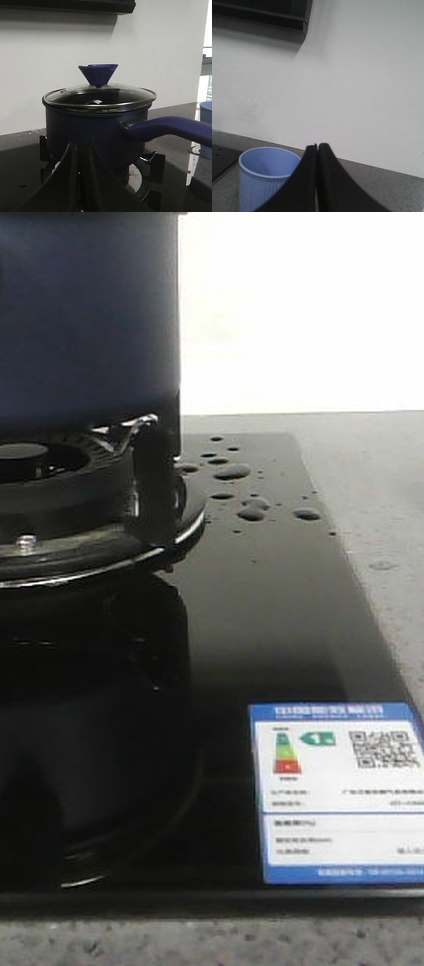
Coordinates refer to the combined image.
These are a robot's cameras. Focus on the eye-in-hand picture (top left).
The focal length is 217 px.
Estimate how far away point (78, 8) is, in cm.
50.4
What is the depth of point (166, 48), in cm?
73.0
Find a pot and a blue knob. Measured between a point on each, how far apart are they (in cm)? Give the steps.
Pot: at (85, 127), depth ≈ 27.0 cm
Blue knob: at (97, 73), depth ≈ 30.7 cm
Difference across the image ≈ 7.4 cm
Depth difference = 30.7 − 27.0 = 3.7 cm
Distance = √(difference across the image² + depth difference²) = √(7.4² + 3.7²) = 8.3 cm
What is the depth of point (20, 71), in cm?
53.3
